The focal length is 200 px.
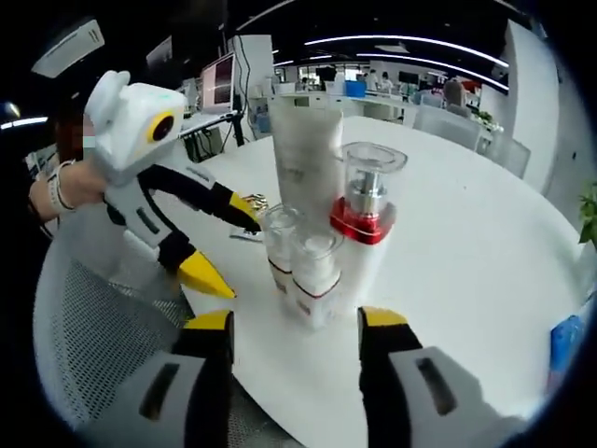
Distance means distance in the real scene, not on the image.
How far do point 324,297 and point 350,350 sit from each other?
0.083m

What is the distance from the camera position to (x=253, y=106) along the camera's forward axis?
3509 mm

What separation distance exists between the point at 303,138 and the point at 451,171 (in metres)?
0.571

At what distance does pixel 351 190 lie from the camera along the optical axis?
0.355ft

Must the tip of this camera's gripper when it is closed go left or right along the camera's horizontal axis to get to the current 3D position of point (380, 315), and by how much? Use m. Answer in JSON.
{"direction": "right", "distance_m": 0.033}

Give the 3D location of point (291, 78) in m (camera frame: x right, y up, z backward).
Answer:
(-0.141, 4.208, -4.611)

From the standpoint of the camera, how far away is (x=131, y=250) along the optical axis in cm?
9.3

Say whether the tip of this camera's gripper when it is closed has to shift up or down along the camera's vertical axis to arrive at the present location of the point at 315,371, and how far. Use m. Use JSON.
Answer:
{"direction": "down", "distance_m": 0.084}

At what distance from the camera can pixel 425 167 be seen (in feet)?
1.475

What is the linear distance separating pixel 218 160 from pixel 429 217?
0.602 meters

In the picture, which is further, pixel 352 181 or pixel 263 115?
pixel 263 115

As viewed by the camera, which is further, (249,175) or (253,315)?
(249,175)

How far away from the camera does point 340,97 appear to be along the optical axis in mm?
2250

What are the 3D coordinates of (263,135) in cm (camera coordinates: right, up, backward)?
(-59.1, 157.1, -326.2)

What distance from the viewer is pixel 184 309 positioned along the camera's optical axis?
21.0 centimetres

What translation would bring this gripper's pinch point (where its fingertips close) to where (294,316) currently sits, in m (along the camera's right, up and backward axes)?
(-0.013, -0.045, -0.065)

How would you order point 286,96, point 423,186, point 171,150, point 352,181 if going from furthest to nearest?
point 286,96 > point 423,186 > point 171,150 > point 352,181

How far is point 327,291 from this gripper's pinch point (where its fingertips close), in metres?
0.013

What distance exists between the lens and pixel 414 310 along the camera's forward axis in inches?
7.00

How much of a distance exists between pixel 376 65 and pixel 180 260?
616.5 centimetres

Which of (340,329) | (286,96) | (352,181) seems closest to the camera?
(352,181)

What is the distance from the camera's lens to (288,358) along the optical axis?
0.157 metres

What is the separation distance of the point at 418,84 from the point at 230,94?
5.000 metres

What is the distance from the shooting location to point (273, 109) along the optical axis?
4.74 inches

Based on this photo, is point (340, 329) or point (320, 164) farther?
point (340, 329)

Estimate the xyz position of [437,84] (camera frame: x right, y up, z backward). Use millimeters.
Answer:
(3066, 3019, -2610)

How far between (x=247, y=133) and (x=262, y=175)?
2.025 metres
